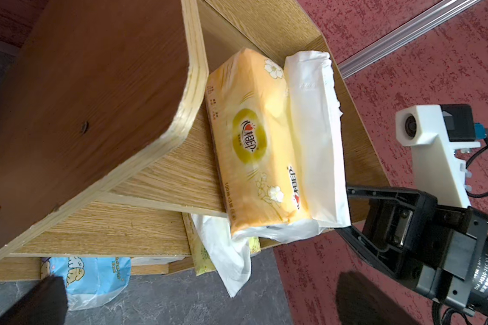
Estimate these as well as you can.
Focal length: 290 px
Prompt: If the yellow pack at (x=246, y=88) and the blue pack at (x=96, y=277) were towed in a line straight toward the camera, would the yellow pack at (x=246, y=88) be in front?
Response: yes

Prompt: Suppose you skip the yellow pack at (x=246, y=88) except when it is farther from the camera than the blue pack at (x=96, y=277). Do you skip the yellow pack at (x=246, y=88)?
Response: yes

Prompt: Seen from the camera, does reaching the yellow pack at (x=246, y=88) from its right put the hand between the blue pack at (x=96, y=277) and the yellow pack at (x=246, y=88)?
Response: no

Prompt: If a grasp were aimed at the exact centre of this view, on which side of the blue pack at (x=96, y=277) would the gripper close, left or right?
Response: right

